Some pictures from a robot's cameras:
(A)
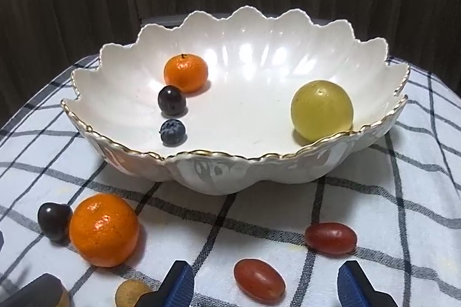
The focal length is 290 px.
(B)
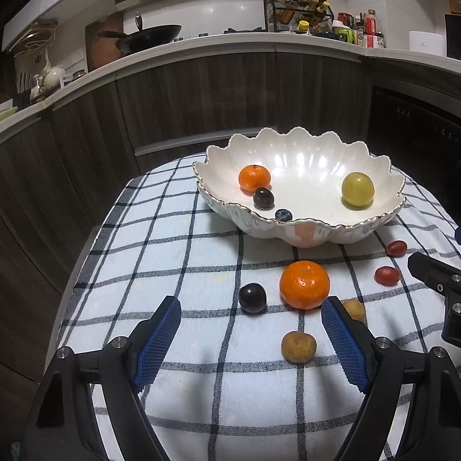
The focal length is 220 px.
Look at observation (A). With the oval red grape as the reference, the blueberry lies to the left in the picture.
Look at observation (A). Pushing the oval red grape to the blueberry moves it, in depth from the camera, farther
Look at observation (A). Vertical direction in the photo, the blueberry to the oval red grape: down.
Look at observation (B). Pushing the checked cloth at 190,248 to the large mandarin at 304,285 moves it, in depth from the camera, closer
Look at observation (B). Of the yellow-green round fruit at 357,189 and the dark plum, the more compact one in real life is the dark plum.
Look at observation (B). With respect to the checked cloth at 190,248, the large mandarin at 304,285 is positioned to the right in the frame.
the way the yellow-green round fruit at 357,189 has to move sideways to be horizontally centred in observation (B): left.
